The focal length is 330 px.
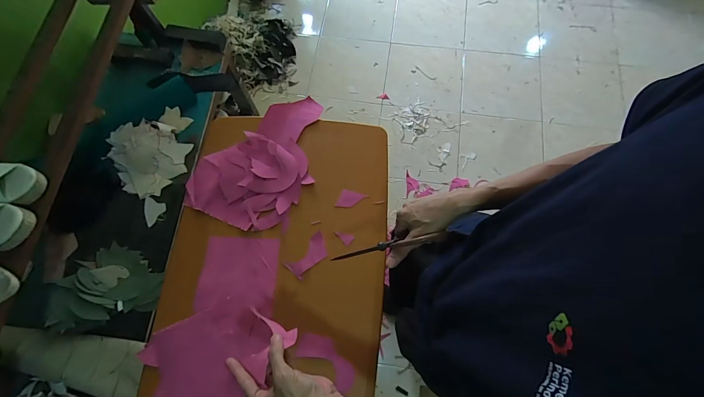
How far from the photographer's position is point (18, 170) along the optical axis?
2.001 ft

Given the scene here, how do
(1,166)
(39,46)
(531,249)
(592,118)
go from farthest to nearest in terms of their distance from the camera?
1. (592,118)
2. (39,46)
3. (1,166)
4. (531,249)

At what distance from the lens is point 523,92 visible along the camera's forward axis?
1638 mm

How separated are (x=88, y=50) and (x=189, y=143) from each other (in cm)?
42.1

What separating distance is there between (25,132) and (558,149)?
1.986m

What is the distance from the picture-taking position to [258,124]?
86.3 centimetres

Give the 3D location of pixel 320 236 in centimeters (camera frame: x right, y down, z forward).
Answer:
(-7.2, 8.5, 73.7)

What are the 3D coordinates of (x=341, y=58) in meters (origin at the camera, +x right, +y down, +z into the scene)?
(-0.058, -0.737, 1.721)

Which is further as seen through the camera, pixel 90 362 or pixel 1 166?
pixel 90 362

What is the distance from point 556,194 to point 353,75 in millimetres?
1507

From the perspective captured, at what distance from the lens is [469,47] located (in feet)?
5.579

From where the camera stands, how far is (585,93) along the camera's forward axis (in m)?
1.629

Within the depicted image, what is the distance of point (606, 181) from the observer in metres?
0.261

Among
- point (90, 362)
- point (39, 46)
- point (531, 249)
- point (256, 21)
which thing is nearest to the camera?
point (531, 249)

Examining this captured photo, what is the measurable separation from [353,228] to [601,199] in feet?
1.736

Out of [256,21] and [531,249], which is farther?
[256,21]

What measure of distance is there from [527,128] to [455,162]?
16.34 inches

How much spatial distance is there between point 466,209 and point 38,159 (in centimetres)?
117.1

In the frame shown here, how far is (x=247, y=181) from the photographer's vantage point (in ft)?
2.535

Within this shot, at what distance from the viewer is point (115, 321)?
75.0 cm

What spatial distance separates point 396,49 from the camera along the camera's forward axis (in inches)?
67.25

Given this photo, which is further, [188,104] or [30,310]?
[188,104]

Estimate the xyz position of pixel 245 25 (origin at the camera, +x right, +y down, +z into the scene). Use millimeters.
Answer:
(-577, -940, 1775)
